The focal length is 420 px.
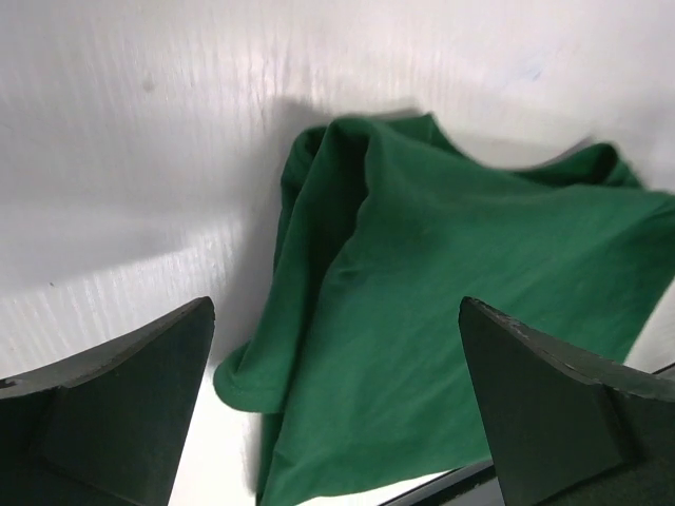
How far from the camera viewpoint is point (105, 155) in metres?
0.15

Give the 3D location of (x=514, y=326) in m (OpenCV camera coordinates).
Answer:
(0.049, 0.019, 0.112)

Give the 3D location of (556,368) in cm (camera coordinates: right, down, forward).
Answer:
(4.5, 2.3, 8.4)

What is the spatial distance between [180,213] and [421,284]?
0.345ft

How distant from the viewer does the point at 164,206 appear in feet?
0.54

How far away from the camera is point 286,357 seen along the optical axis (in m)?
0.19

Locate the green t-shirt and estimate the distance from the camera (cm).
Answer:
(443, 306), 20.7 cm

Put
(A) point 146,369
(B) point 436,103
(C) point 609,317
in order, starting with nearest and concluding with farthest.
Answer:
(A) point 146,369
(B) point 436,103
(C) point 609,317

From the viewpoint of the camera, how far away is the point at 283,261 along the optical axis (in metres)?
0.17

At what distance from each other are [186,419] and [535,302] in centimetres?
21.5

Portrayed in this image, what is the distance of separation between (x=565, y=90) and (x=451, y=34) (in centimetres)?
8.4

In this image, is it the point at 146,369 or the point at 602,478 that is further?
the point at 146,369

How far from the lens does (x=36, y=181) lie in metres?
0.14

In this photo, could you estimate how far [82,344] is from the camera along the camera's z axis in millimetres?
174

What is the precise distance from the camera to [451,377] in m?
0.25

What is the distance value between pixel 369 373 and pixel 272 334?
2.43 inches

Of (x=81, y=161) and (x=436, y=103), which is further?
(x=436, y=103)

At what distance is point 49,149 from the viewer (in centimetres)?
14.1
